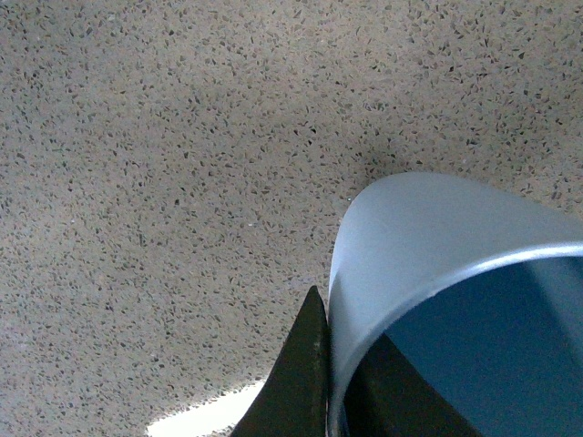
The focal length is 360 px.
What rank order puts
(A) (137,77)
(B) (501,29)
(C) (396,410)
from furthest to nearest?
(A) (137,77) > (B) (501,29) > (C) (396,410)

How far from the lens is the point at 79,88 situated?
190 millimetres

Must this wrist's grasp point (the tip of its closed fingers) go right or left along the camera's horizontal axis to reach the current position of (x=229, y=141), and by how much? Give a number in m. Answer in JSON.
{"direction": "left", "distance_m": 0.041}

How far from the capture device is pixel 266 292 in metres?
0.196

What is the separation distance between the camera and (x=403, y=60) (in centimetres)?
17.0

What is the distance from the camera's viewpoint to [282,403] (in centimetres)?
6.1

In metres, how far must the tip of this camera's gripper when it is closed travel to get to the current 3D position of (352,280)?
0.016

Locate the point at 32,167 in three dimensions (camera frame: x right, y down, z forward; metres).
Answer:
(-0.143, -0.031, 0.199)

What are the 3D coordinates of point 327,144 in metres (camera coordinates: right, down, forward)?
(0.018, -0.039, 0.180)

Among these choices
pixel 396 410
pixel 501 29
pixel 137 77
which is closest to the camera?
pixel 396 410

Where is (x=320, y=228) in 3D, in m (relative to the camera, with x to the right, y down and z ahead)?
(0.015, 0.003, 0.188)

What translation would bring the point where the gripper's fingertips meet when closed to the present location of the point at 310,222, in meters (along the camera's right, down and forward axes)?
(0.001, -0.022, 0.086)

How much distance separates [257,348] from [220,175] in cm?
9.7

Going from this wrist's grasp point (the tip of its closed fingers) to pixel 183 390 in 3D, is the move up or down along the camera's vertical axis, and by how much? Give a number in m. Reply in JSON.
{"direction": "down", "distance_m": 0.076}

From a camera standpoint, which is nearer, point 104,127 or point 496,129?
point 496,129

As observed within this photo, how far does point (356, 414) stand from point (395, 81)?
15.0 centimetres

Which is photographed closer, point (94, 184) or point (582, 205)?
point (582, 205)

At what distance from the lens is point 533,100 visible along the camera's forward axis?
0.548 ft

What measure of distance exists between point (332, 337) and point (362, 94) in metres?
0.131

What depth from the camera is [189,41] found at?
0.593 feet

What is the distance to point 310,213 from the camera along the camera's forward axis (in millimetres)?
187

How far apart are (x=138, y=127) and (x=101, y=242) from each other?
2.66 inches

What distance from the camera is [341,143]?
0.589ft

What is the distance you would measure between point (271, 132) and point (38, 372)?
0.202 meters

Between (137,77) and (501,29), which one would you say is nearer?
(501,29)

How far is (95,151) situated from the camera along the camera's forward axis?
19.4 centimetres

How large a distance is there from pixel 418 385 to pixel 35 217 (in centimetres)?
22.0
